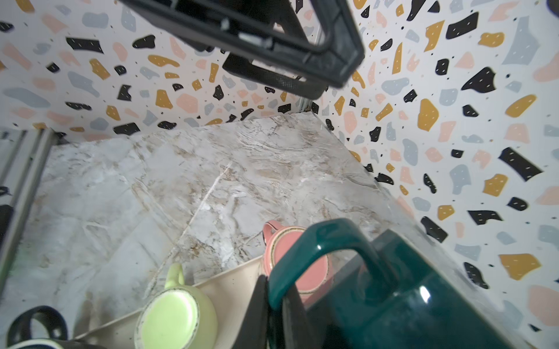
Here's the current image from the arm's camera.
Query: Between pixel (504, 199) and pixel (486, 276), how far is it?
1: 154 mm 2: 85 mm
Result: 1
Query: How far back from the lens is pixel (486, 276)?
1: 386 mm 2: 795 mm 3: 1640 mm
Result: 1
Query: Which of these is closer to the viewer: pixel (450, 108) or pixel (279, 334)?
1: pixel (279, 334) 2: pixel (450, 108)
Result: 1
